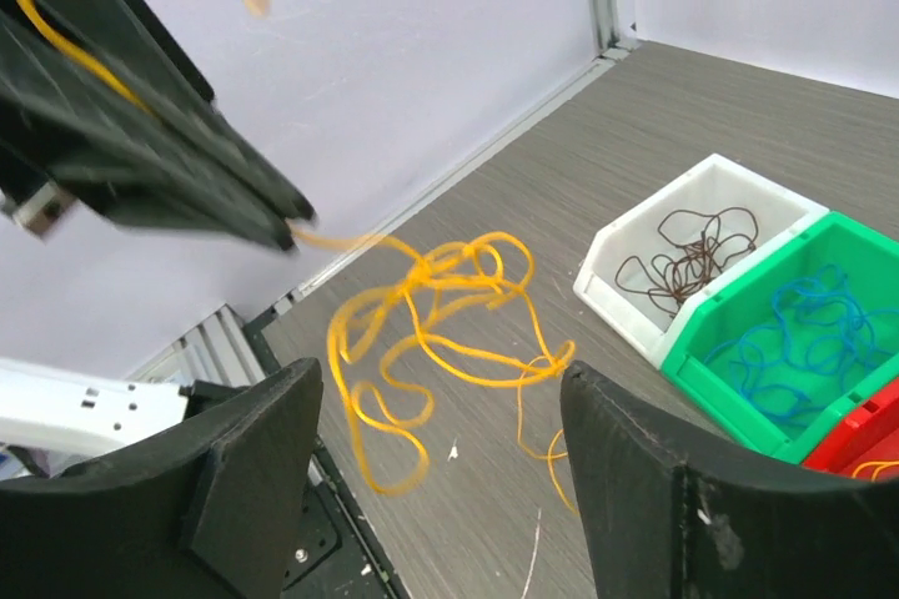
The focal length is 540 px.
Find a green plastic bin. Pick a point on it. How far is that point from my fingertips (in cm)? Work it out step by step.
Where the fingertips would meet: pixel (436, 371), depth ≈ 14.9 cm
Green plastic bin: pixel (897, 280), depth ≈ 40.2 cm
Forward = object depth - fingertip depth = 40.2 - 14.9 = 25.3 cm
Right of the fingertips ≈ 34.1 cm
Down from the fingertips ≈ -3.8 cm
Straight-line distance = √(forward² + right² + down²) = √(25.3² + 34.1² + (-3.8)²) = 42.6 cm
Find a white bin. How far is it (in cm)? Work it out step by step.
Pixel: (717, 186)
Edges: (605, 321), (761, 177)
Span in the image = √((761 - 605)² + (321 - 177)²) = 212 px
Physical span ≈ 18.7 cm
Distance from the camera = focal length × physical span / span in the image = 540 × 18.7 / 212 = 47.6 cm
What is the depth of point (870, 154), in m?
0.544
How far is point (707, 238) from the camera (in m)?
0.527
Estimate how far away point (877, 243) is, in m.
0.400
